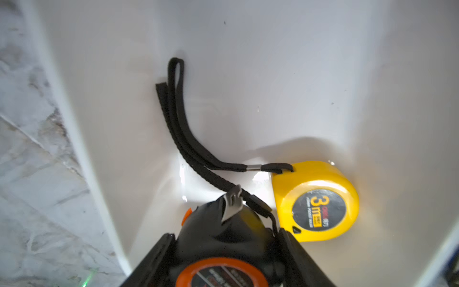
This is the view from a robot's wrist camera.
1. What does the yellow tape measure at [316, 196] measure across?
5.3 centimeters
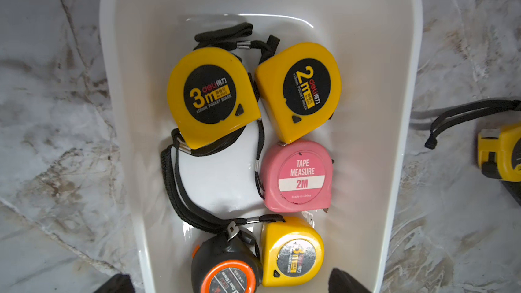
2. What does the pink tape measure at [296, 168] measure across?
6.1 centimeters
